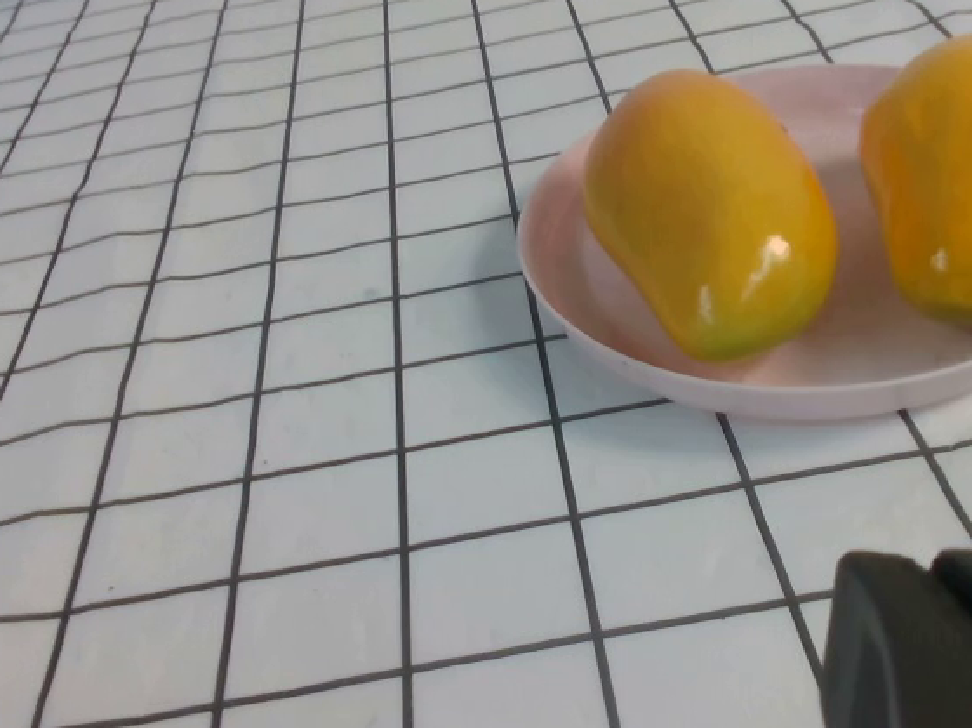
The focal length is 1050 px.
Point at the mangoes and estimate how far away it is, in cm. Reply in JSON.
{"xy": [708, 214], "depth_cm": 29.5}
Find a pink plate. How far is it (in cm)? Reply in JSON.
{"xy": [797, 376], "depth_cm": 30.6}
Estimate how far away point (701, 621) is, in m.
0.255
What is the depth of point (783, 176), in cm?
29.8
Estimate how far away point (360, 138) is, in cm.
47.3
